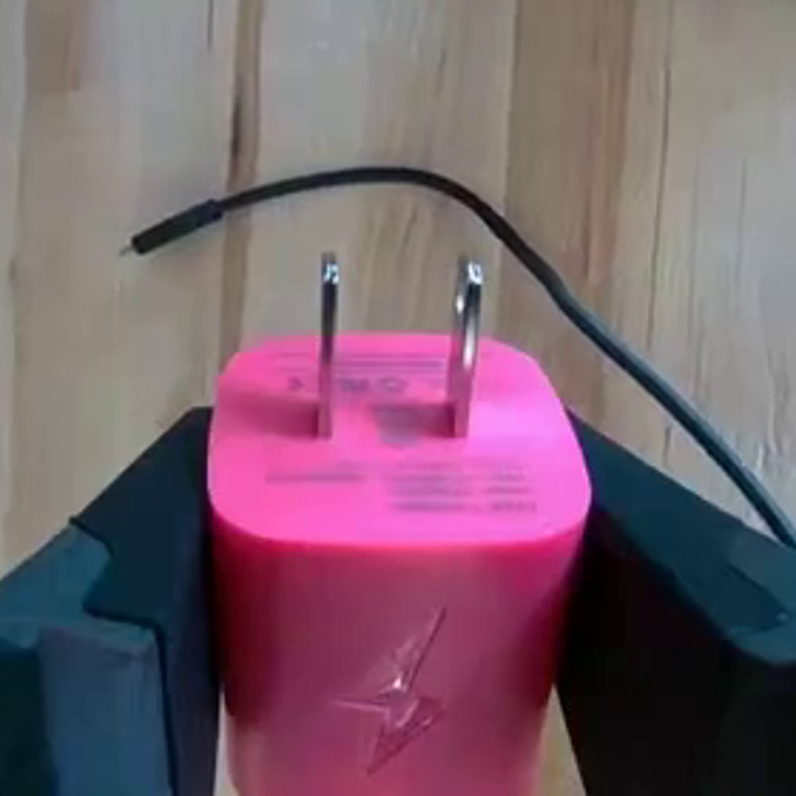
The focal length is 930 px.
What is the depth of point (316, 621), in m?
0.08
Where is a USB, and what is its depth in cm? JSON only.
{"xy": [399, 530], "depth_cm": 7.5}
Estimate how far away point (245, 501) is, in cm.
7.8
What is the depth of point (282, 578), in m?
0.07
